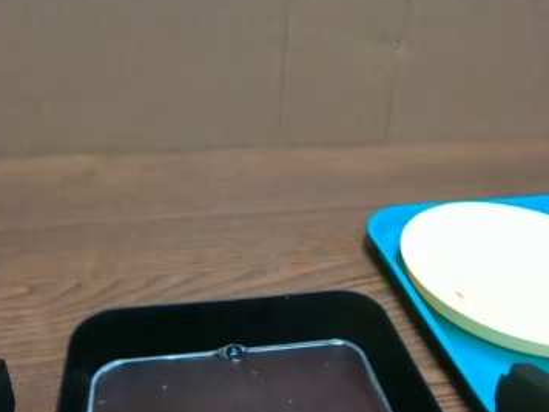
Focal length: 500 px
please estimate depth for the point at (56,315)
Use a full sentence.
Along the camera's viewing axis, the point at (56,315) is 34.9 centimeters out.
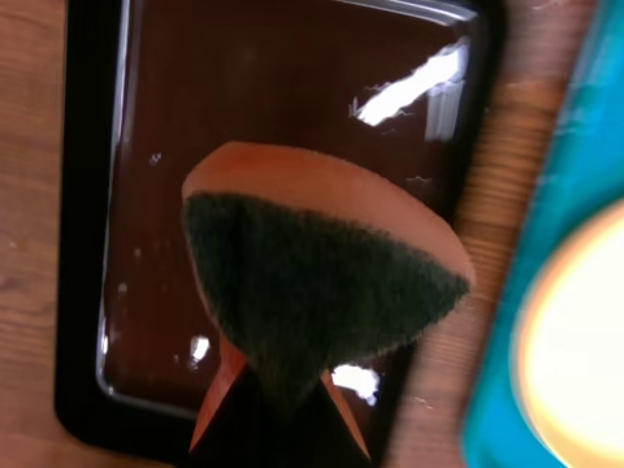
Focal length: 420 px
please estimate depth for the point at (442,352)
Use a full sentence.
Along the camera's viewing axis, the point at (442,352) is 25.0 centimeters out.
